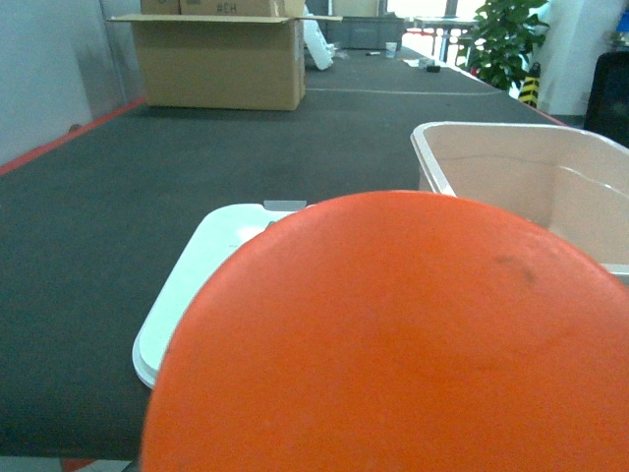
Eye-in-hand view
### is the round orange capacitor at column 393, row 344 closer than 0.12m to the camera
yes

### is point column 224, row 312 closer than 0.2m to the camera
yes

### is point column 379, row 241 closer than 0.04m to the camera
no

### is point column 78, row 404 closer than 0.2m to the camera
no

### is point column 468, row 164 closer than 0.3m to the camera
no

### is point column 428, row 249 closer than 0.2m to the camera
yes

